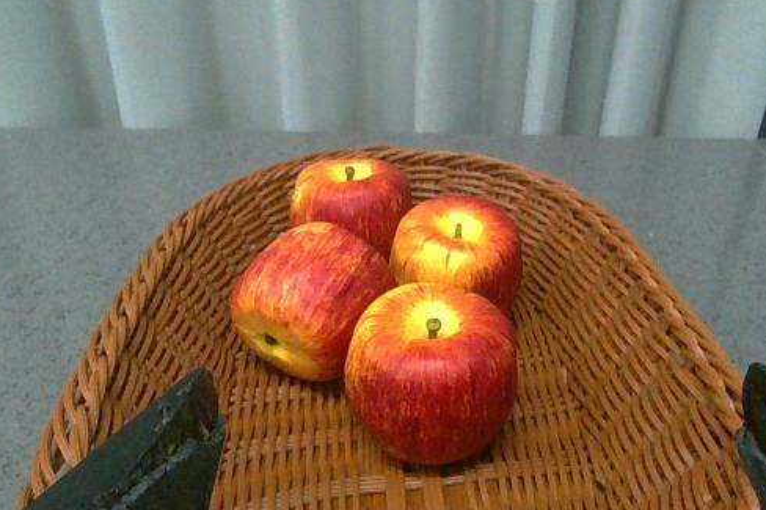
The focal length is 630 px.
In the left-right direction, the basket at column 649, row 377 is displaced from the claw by 9 centimetres right.
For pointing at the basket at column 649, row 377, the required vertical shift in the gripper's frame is down.
